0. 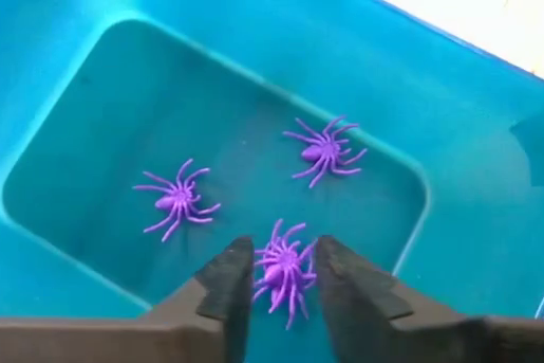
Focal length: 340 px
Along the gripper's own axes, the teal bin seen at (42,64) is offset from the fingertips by 103 mm to the left, 58 mm up and 60 mm forward.
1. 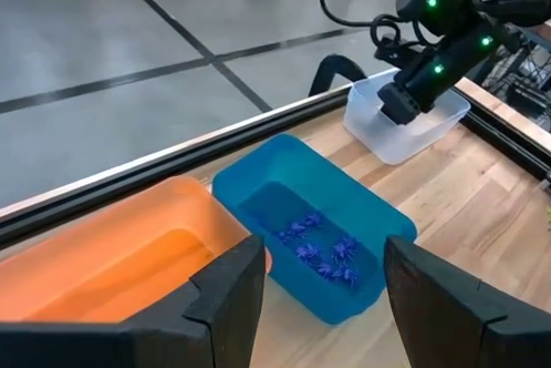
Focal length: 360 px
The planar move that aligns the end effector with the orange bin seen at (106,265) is 182 mm to the left and 117 mm down.
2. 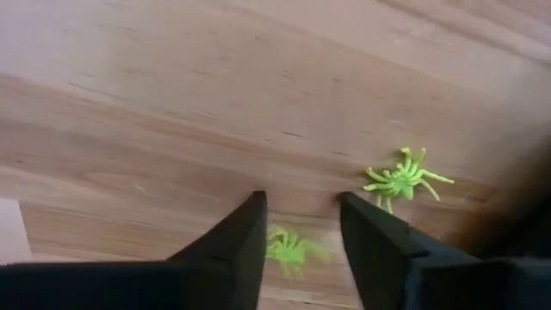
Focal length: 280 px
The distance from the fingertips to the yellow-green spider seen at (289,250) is 30 mm.
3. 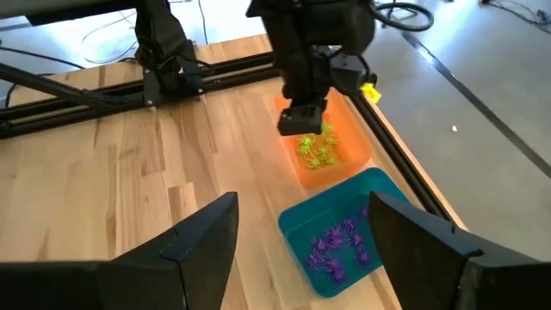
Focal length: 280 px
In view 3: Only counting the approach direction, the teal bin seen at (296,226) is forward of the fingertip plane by 279 mm.
